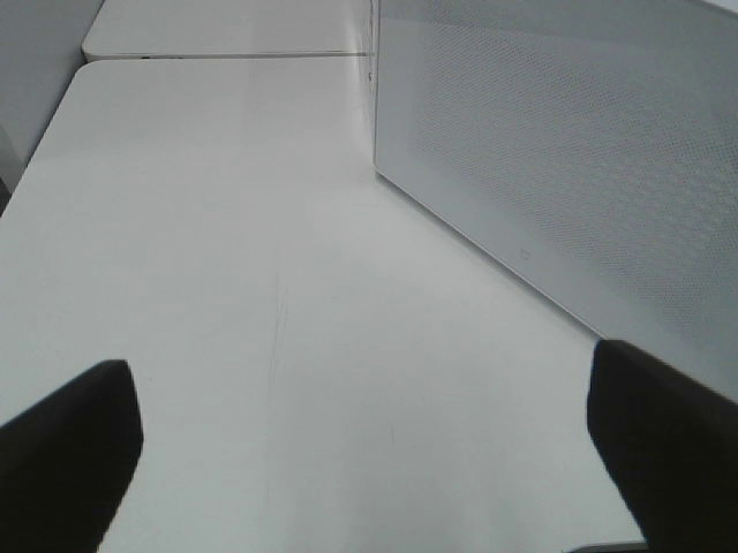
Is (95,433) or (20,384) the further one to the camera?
(20,384)

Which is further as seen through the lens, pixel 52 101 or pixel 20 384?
pixel 52 101

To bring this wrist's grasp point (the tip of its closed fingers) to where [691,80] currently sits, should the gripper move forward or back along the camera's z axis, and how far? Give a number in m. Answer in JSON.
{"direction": "forward", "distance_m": 0.164}

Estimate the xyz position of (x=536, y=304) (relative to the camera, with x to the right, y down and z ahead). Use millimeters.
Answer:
(134, 42, 449)

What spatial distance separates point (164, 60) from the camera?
69.8 cm

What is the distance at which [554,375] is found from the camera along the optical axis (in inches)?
16.03

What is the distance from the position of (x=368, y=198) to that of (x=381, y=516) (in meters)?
0.281

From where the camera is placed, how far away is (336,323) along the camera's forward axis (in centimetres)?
43.8

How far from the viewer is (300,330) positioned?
1.423 ft

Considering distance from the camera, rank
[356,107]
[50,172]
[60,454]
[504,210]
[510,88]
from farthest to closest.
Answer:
1. [356,107]
2. [50,172]
3. [504,210]
4. [510,88]
5. [60,454]

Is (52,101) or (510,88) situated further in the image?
(52,101)

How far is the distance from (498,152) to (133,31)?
1.841 ft

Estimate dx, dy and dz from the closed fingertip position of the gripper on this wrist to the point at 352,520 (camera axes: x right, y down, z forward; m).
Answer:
(-0.009, 0.129, 0.221)

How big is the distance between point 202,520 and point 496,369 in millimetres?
217

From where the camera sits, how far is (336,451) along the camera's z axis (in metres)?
0.371

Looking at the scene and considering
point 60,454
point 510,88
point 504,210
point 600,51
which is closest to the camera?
point 60,454

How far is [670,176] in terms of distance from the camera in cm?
31.7

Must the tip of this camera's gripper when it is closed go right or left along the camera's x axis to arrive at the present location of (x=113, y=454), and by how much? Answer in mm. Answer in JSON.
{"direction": "left", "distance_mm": 48}

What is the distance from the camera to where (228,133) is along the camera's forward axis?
601 millimetres

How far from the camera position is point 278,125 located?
0.610 metres

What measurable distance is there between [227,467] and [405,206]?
270 millimetres

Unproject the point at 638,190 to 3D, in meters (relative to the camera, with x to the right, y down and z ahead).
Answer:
(0.159, -0.036, 0.337)

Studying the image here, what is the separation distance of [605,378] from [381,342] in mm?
318

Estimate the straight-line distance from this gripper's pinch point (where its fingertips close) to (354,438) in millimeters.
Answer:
271

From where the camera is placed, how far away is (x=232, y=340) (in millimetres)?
428

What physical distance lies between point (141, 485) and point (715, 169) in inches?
14.77

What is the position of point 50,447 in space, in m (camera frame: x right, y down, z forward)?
(-0.049, 0.031, 0.090)
